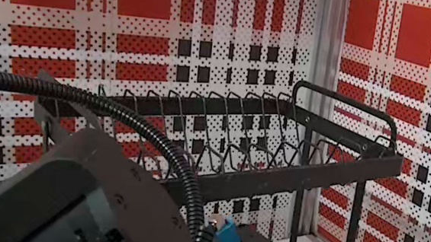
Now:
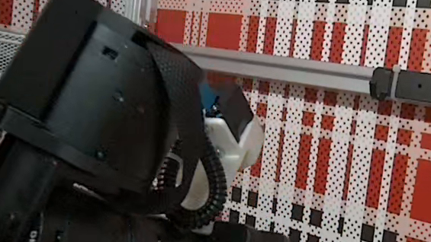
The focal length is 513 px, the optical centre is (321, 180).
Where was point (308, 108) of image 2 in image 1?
out of view
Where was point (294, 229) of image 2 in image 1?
out of view
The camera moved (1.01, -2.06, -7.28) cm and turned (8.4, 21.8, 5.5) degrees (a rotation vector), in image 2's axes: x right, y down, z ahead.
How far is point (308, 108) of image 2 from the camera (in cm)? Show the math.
Match in image 1: out of view, so can't triangulate
Depth ~ 69.7 cm
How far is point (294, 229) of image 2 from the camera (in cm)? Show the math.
Match in image 1: out of view, so can't triangulate
Depth ~ 72.6 cm
